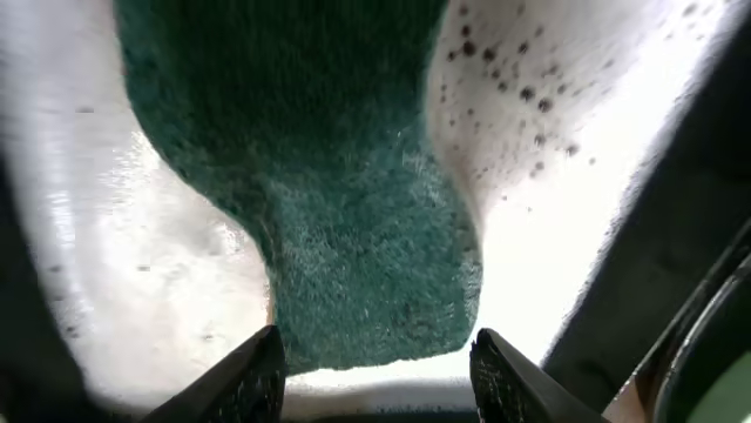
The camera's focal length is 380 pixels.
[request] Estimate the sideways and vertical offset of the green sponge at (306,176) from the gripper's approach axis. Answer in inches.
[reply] Left by 0.7 in, then up by 1.5 in.
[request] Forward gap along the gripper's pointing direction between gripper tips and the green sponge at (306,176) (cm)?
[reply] 1.9 cm.
